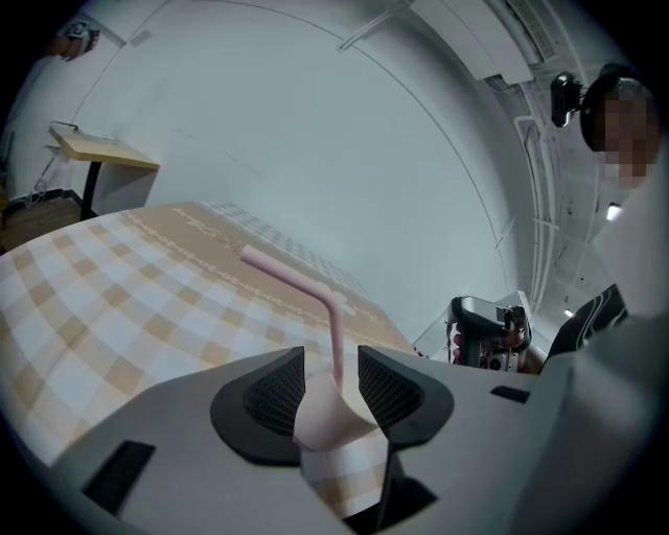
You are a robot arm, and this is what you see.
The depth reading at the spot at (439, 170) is 923 mm.
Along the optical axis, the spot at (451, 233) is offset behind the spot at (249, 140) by 498 mm.
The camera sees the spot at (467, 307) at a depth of 197 mm.
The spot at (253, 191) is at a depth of 760 mm.
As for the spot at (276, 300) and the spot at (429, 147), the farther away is the spot at (429, 147).
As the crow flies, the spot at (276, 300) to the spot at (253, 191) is 742 mm.
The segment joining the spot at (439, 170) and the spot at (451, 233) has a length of 525 mm.
